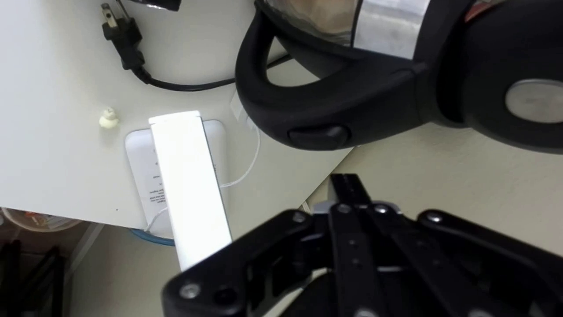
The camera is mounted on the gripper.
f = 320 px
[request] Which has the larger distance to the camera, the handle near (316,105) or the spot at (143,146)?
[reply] spot at (143,146)
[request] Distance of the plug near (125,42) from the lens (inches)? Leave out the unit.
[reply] 10.7
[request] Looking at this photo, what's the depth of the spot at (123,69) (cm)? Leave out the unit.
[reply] 30.3
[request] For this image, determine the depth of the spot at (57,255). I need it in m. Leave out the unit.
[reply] 1.307
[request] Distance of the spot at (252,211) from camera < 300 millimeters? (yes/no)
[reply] no
